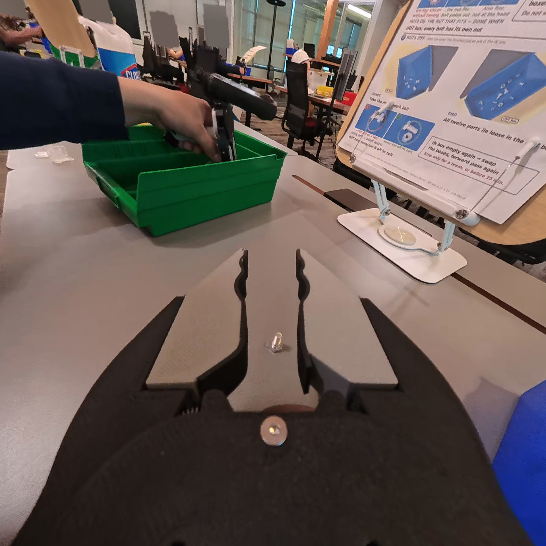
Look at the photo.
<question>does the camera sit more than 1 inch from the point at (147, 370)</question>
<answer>Yes.</answer>
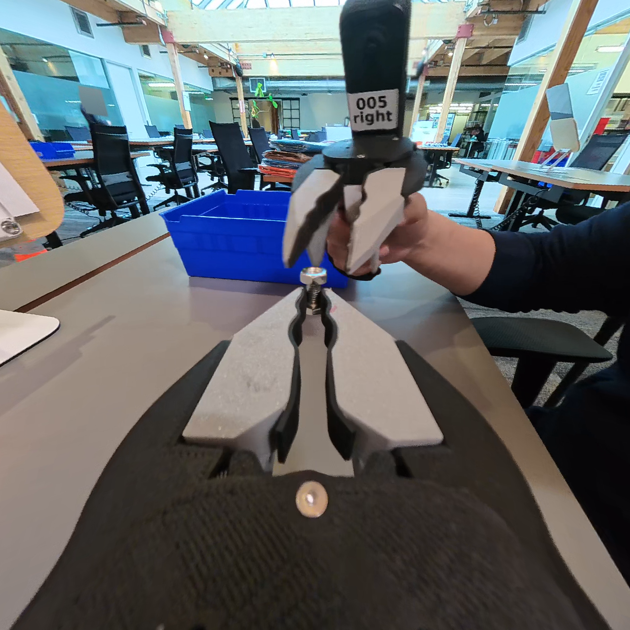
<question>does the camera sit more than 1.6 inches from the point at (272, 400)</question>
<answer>Yes.</answer>
